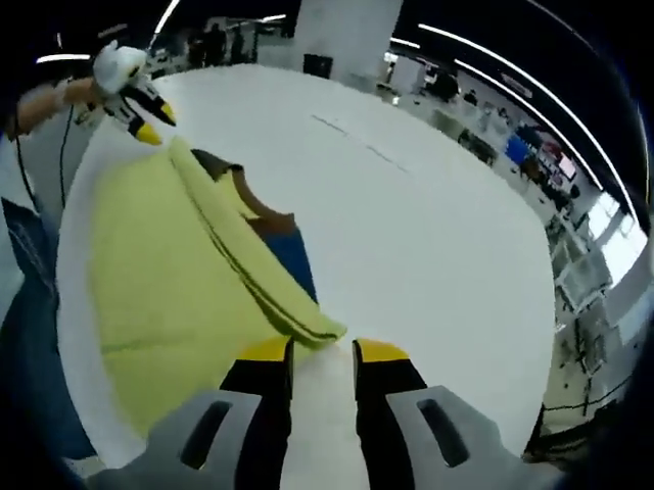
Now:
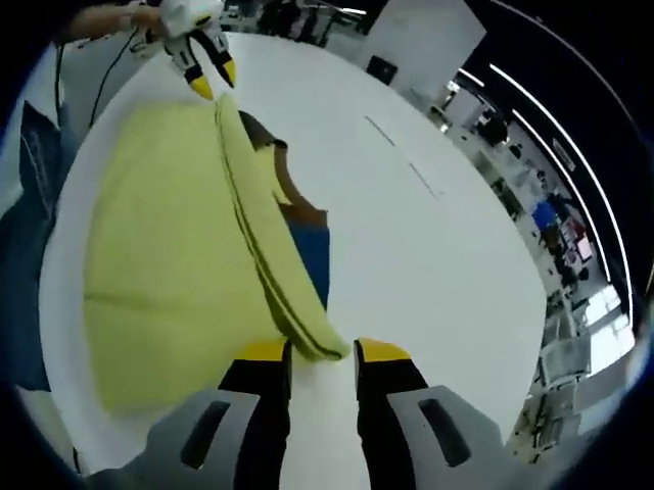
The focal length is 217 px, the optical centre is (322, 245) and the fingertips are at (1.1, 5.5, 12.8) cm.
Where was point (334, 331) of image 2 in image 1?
[327, 318]
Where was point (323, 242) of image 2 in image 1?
[297, 242]
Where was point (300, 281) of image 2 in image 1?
[285, 282]
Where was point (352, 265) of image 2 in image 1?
[330, 256]
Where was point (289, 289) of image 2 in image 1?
[276, 291]
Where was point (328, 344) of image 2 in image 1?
[324, 330]
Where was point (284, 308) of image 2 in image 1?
[276, 310]
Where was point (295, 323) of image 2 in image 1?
[289, 320]
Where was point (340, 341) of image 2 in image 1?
[335, 324]
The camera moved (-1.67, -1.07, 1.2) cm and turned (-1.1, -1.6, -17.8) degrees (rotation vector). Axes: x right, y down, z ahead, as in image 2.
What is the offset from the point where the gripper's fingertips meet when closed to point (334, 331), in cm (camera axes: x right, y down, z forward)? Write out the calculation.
In image 1: (327, 318)
Lens distortion: too large to triangulate
Estimated depth ≈ 14.0 cm
Right of the camera ≈ 0.8 cm
Down from the camera ≈ 5.9 cm
Offset = (right, down, depth) - fingertips = (0.8, 5.9, 14.0) - (1.1, 5.5, 12.8) = (-0.3, 0.4, 1.2) cm
If I closed now, would that point be between the fingertips? maybe
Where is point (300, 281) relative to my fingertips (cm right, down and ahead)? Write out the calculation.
In image 1: (285, 282)
Lens distortion: too large to triangulate
Estimated depth ≈ 15.8 cm
Right of the camera = (x - centre x) * depth / focal length = (300 - 322) * 15.8 / 217 = -1.6 cm
Down from the camera = (y - centre y) * depth / focal length = (281 - 245) * 15.8 / 217 = 2.6 cm
Offset = (right, down, depth) - fingertips = (-1.6, 2.6, 15.8) - (1.1, 5.5, 12.8) = (-2.7, -2.9, 3.0) cm
If I closed now, would that point be between the fingertips? no
